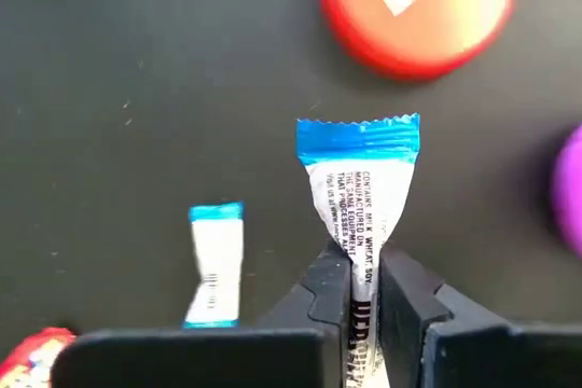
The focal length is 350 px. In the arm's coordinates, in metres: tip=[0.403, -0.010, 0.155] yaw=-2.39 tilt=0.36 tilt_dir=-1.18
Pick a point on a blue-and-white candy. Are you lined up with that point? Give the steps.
Blue-and-white candy: pixel (357, 189)
Where the gripper would land: (318, 214)
Gap right in the picture ≈ -0.007 m (measured in the arm's xy plane; from this camera angle, the point appears right of the landing spot)
Gap up in the picture ≈ 0.020 m
Picture right, in the arm's axes = (cos(yaw), sin(yaw)) = (cos(-2.39), sin(-2.39)) = (-0.731, -0.683)
Picture up, in the arm's axes = (-sin(yaw), cos(yaw)) = (0.683, -0.731)
Move = gap right · picture right + gap up · picture up = -0.007 · (-0.731, -0.683) + 0.020 · (0.683, -0.731) = (0.019, -0.010) m
Goal = tip + move = (0.403, -0.010) + (0.019, -0.010) = (0.422, -0.020) m
Length of the move = √(0.019² + (-0.010)²) = 0.021 m
Lined up (within 0.02 m)? 0.021 ≥ 0.02, so no
